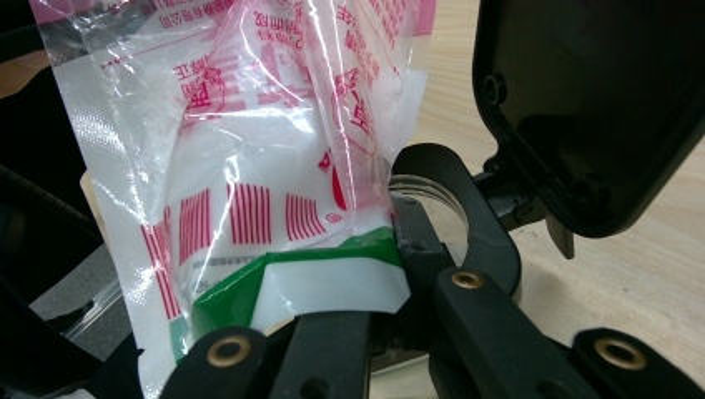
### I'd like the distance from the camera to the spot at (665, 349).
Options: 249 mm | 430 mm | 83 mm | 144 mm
144 mm

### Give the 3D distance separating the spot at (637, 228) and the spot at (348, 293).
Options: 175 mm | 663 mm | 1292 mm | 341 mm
175 mm

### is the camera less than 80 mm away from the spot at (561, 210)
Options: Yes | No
No

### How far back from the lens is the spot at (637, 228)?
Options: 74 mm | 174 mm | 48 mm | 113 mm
174 mm

